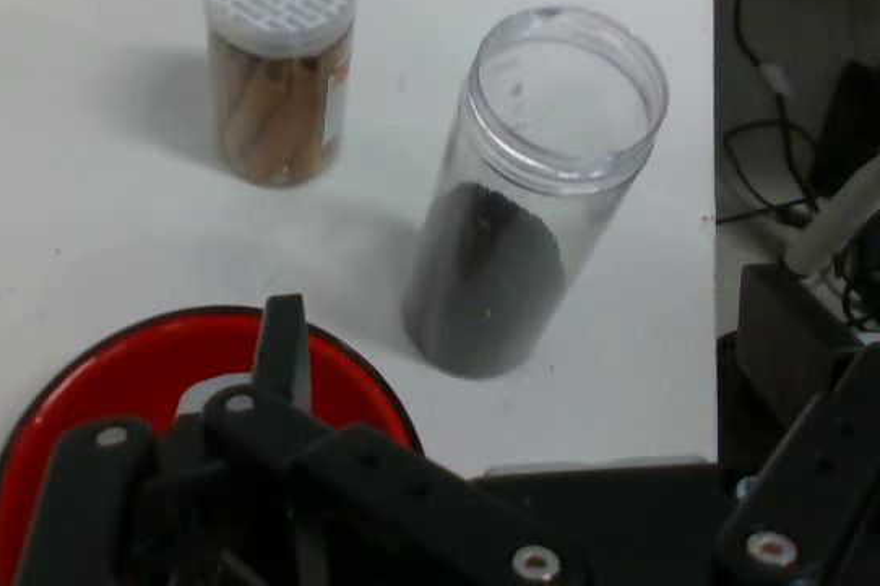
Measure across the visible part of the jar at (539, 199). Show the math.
Real span ≈ 5.8 cm
Endpoints: (446, 158), (602, 228)
Span in the image = √((602 − 446)² + (228 − 158)²) = 171 px
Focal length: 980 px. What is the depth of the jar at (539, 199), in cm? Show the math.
Distance = focal length × real span ÷ span in the image = 980 × 5.8 ÷ 171 = 33.2 cm
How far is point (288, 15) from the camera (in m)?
0.383
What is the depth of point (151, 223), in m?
0.464
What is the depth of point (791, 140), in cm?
122.7
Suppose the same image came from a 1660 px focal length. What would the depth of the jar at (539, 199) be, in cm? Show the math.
Distance = focal length × real span ÷ span in the image = 1660 × 5.8 ÷ 171 = 56.3 cm
